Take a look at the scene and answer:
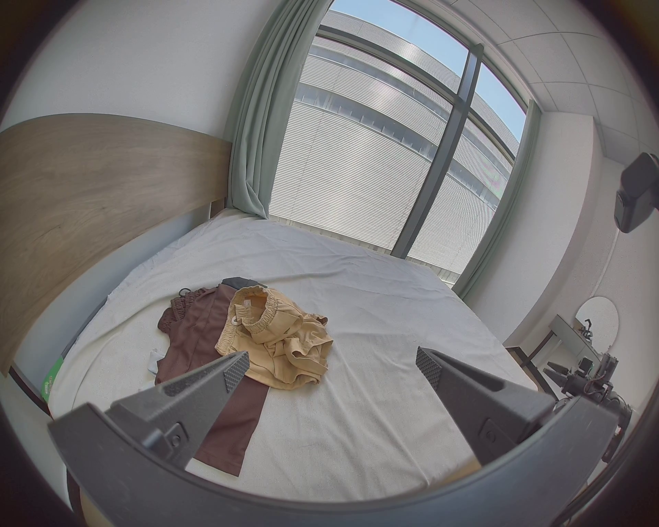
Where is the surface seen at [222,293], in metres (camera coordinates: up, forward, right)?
(-0.081, 0.445, -0.296)

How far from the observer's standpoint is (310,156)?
3.929 feet

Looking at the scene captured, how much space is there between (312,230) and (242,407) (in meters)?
1.344

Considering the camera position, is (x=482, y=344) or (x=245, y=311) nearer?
(x=245, y=311)

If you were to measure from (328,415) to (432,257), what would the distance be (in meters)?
1.799

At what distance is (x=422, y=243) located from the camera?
1612 millimetres

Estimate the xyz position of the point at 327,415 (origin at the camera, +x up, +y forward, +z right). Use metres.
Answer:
(-0.341, 0.325, -0.003)

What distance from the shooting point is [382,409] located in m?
0.368

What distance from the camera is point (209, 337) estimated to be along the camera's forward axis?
0.328 metres

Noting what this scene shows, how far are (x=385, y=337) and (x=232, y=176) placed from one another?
4.279 ft

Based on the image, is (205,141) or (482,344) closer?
(205,141)

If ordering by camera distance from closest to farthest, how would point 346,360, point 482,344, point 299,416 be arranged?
1. point 299,416
2. point 346,360
3. point 482,344

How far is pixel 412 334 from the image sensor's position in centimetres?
66.7

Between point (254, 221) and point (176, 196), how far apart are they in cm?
57.1

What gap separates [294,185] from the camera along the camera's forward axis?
1278 millimetres

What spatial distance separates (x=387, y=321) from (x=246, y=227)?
3.071 feet

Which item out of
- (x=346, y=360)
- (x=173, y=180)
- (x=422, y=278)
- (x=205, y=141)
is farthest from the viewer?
(x=422, y=278)

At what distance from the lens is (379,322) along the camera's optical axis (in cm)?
67.8

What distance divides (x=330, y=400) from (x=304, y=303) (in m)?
0.344

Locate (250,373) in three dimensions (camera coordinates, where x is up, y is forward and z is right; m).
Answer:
(-0.226, 0.316, -0.163)

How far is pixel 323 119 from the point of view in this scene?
1.080m

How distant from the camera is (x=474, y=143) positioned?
1198mm

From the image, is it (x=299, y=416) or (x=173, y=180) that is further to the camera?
(x=173, y=180)
